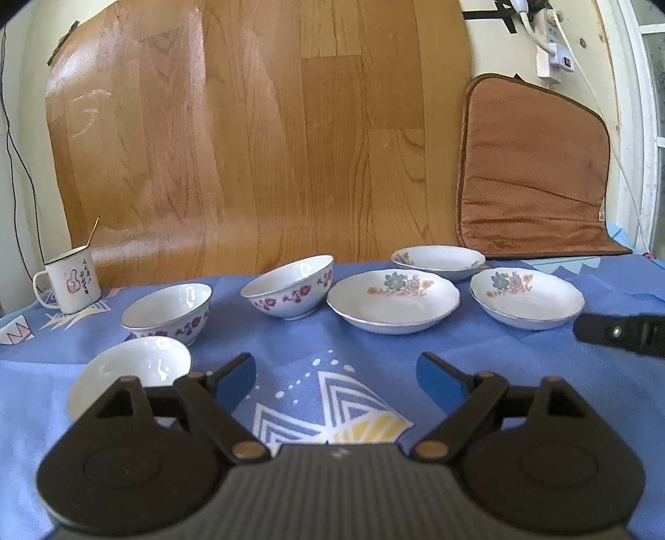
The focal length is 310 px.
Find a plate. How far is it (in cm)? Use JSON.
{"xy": [393, 302], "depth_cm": 30.0}
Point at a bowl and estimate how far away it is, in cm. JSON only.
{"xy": [289, 293], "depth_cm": 25.1}
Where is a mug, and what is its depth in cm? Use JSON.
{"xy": [75, 285], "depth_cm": 33.5}
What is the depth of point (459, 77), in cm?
38.8
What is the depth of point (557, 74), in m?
0.35
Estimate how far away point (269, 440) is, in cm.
15.8
